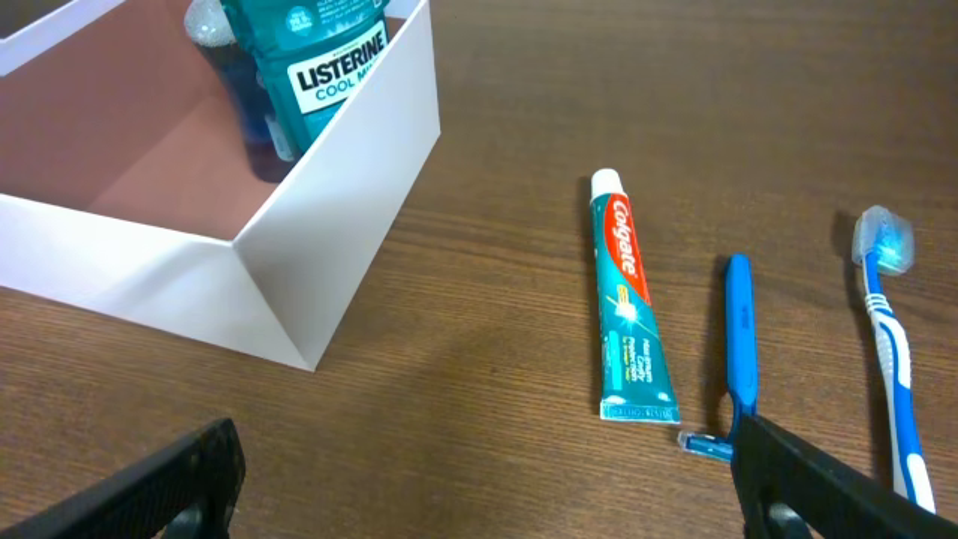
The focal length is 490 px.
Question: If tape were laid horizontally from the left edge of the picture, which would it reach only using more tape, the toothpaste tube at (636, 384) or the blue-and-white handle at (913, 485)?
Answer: The blue-and-white handle

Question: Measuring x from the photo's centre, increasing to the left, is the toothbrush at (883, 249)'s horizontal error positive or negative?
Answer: Negative

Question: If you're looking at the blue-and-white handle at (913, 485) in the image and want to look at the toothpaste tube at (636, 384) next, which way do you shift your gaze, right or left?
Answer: Left

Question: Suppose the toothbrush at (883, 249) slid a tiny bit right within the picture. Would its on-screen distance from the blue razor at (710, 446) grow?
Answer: Yes

